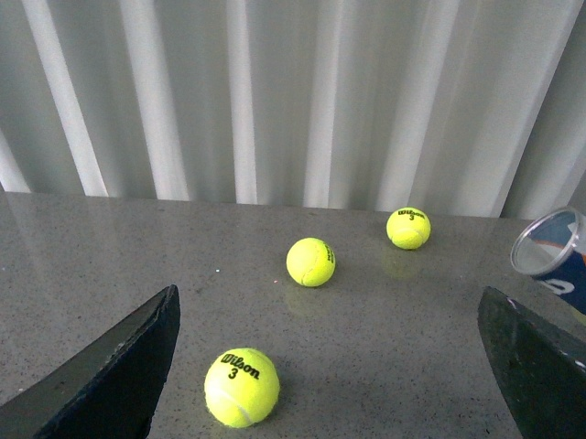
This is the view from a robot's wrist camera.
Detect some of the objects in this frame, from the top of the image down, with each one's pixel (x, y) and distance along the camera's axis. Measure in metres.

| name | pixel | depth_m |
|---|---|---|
| gray curtain | [456, 107] | 0.615 |
| yellow tennis ball | [407, 228] | 0.569 |
| yellow tennis ball | [310, 262] | 0.473 |
| yellow tennis ball | [242, 386] | 0.307 |

